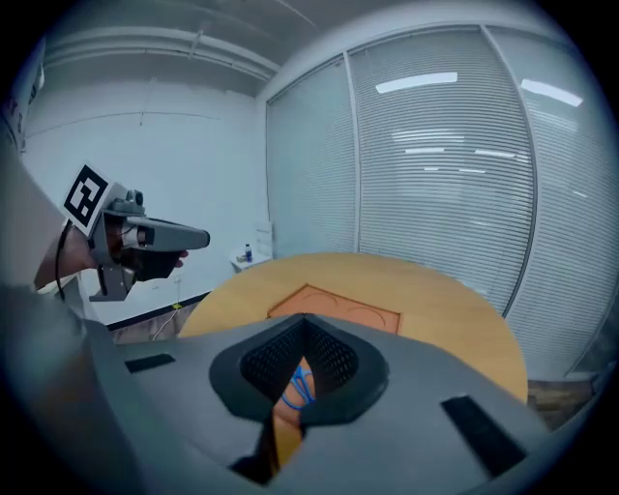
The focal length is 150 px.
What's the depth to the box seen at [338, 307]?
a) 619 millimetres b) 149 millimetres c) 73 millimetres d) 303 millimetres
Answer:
d) 303 millimetres
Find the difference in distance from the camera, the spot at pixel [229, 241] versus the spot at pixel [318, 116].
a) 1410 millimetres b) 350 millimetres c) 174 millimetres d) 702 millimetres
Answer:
d) 702 millimetres
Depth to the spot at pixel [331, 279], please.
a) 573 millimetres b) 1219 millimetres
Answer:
a) 573 millimetres
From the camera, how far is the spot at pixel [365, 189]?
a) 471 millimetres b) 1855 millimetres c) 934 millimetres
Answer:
c) 934 millimetres
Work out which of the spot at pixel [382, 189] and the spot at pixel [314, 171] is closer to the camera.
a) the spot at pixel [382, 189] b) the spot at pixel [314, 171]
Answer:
a) the spot at pixel [382, 189]
